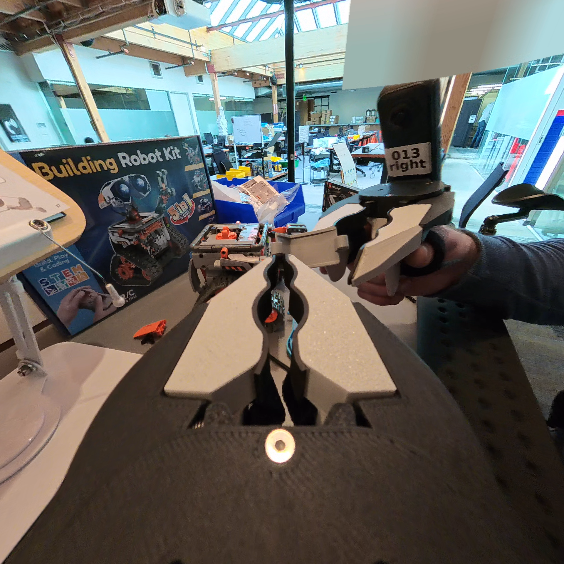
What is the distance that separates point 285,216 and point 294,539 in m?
0.576

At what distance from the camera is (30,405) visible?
244mm

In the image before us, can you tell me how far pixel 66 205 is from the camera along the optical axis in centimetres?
24.1

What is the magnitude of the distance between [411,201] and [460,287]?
5.11 inches

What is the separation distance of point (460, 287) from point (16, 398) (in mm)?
494

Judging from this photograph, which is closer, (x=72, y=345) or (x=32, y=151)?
(x=32, y=151)

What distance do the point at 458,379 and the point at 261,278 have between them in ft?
0.806

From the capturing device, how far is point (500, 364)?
0.250m

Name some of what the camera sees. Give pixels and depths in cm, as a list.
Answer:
- grey-and-orange brick-built model [232, 244]: 29.8 cm

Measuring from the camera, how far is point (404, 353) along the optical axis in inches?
2.91

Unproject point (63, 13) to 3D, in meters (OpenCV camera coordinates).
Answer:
(-3.859, -4.730, 4.175)

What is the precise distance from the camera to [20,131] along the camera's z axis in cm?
497.3

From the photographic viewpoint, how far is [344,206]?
0.227 meters

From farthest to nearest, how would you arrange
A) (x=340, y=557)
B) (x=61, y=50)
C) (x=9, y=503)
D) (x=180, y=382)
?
(x=61, y=50)
(x=9, y=503)
(x=180, y=382)
(x=340, y=557)

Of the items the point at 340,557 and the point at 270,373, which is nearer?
the point at 340,557

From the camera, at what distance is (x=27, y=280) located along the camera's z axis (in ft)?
0.928

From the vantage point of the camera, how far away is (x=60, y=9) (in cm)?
414.0

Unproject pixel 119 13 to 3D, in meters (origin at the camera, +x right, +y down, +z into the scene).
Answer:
(-2.647, -4.372, 3.860)
